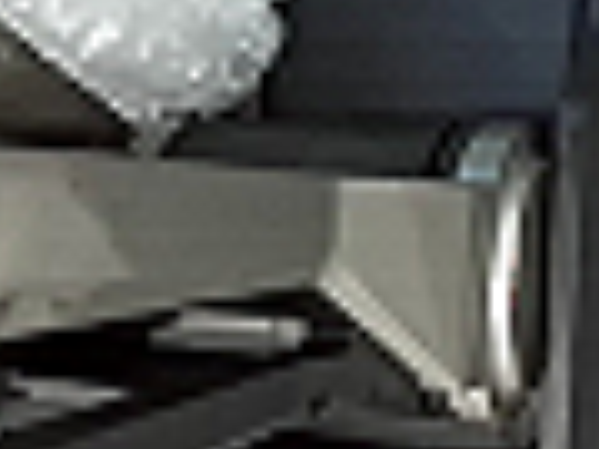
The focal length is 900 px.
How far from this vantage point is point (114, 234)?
0.178 metres

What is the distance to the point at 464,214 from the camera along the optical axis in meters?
0.297

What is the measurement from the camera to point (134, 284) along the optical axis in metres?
0.181

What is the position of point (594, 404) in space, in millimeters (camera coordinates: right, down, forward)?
(118, 73, 349)

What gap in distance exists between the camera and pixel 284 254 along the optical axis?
22.6 cm

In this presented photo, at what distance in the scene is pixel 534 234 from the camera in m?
0.323

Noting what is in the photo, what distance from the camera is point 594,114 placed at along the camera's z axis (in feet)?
1.164

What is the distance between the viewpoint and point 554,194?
0.338 metres

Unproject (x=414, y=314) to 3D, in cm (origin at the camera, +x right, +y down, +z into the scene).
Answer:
(3.5, 2.8, 27.5)

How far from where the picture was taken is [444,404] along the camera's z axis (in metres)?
0.310

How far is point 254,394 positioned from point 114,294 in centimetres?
7.0

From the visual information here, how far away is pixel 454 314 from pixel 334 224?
71 millimetres

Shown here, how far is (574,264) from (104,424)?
20.7cm

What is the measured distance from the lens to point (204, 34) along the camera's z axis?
35.7cm

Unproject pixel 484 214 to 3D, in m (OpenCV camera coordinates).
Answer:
(0.063, -0.003, 0.304)
